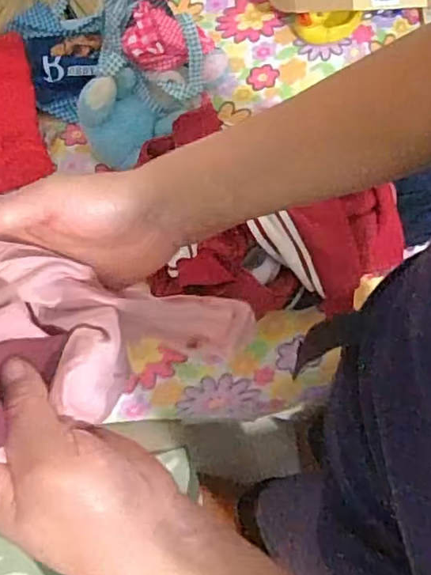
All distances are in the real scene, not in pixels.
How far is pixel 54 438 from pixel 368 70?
0.826ft

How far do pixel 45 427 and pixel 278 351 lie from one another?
0.716 metres

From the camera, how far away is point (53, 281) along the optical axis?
0.310m

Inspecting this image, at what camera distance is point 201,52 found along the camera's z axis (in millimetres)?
980

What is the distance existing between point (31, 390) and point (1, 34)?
965mm

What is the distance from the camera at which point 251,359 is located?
3.058 ft

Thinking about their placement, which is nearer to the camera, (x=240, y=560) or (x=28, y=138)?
(x=240, y=560)

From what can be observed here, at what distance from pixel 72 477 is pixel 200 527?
64 millimetres

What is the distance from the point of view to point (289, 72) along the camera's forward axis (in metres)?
1.077

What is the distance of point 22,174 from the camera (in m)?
0.946

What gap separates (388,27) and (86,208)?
1.006 m

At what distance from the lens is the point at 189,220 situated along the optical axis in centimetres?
32.7

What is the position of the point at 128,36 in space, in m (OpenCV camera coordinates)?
(-0.150, -0.436, 0.939)

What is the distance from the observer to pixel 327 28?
105.9 cm

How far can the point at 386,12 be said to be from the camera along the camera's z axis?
3.551ft

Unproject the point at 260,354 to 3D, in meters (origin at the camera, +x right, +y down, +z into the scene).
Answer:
(0.062, 0.093, 0.932)

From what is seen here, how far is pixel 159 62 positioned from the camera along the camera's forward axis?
37.57 inches

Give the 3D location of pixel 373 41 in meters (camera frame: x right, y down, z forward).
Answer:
(0.305, -0.482, 1.109)

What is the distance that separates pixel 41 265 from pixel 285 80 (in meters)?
0.880
